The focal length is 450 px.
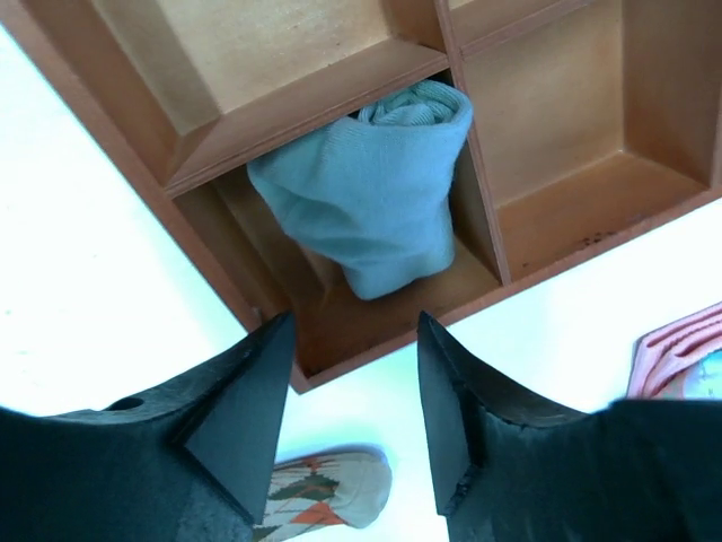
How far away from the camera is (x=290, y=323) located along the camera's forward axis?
0.143 metres

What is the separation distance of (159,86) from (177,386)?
10.3cm

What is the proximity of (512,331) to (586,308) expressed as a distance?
4.7 centimetres

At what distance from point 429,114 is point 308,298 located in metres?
0.108

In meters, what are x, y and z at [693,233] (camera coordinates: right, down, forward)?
(0.180, -0.020, 0.244)

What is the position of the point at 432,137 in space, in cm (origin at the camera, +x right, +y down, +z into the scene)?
(1.5, -3.2, 10.8)

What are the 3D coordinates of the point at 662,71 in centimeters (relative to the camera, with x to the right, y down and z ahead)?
(10.7, -7.2, 16.0)

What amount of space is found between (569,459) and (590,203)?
159mm

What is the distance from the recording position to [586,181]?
0.190 meters

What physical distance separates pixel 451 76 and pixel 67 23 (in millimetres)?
95

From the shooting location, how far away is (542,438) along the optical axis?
0.043 m

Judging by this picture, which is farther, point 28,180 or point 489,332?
point 489,332

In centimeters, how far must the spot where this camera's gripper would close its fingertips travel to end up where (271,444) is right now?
4.7

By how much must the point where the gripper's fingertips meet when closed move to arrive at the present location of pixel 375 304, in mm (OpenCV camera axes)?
(7, -4, 31)

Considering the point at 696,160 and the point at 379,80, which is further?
the point at 696,160

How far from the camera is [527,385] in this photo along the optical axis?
28.5 centimetres

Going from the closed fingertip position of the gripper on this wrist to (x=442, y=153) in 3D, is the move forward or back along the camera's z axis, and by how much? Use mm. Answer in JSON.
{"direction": "back", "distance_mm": 36}

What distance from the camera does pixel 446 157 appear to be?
115 millimetres

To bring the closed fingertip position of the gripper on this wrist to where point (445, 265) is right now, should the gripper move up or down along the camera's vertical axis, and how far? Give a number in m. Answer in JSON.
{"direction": "up", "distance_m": 0.020}

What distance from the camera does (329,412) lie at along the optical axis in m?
0.251

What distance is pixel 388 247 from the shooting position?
5.55 inches

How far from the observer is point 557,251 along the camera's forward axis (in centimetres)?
16.6

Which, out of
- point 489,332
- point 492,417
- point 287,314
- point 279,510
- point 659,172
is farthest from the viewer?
point 279,510

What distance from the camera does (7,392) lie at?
0.192m

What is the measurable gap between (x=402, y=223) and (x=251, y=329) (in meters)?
0.060

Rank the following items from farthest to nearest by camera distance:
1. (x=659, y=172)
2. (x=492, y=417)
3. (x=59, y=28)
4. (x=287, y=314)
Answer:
1. (x=659, y=172)
2. (x=287, y=314)
3. (x=59, y=28)
4. (x=492, y=417)
